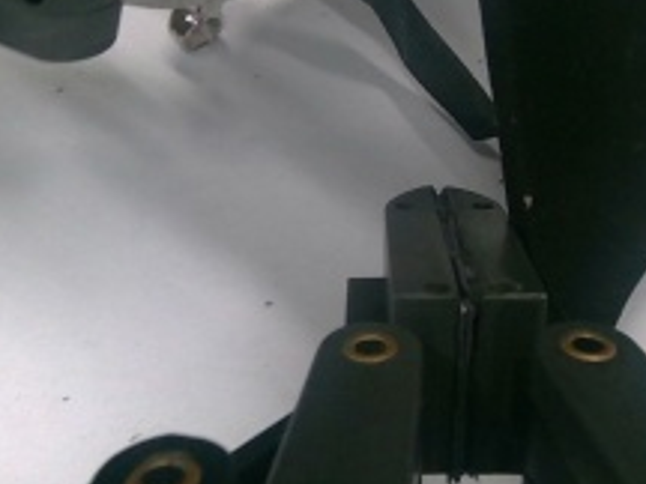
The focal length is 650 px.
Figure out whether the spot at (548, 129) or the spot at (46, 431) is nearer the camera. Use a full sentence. Between the spot at (46, 431) and the spot at (548, 129), the one that comes first in depth is the spot at (548, 129).
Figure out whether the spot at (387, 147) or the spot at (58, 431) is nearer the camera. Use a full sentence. Between the spot at (58, 431) and the spot at (387, 147), the one that comes first in depth is the spot at (58, 431).
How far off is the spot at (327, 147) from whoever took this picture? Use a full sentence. Measured from the camera, the spot at (327, 147) is 13.7 cm away.
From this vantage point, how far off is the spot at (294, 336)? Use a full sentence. The depth at the spot at (294, 336) is 11.9 cm.
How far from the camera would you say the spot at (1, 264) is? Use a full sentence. In camera coordinates, the spot at (1, 264) has a depth of 13.1 cm.
